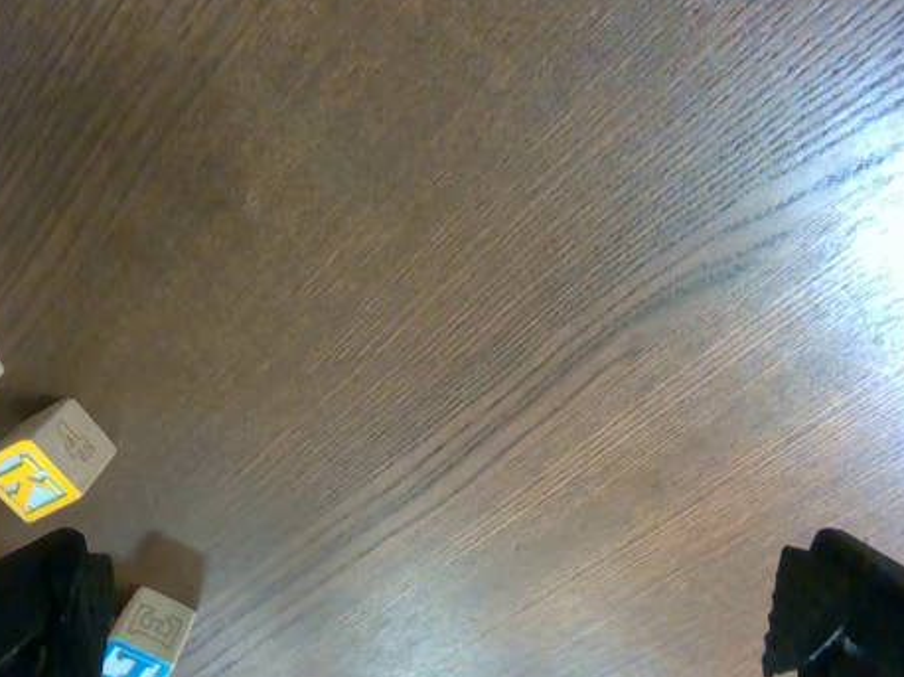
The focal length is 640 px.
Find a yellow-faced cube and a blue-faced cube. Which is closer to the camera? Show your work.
Yellow-faced cube: at (44, 466), depth ≈ 23.4 cm
Blue-faced cube: at (152, 624), depth ≈ 28.8 cm
Depths: 23.4 < 28.8
Closer: yellow-faced cube
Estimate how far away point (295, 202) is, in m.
0.218
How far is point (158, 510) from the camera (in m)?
0.281
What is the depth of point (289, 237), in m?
0.224
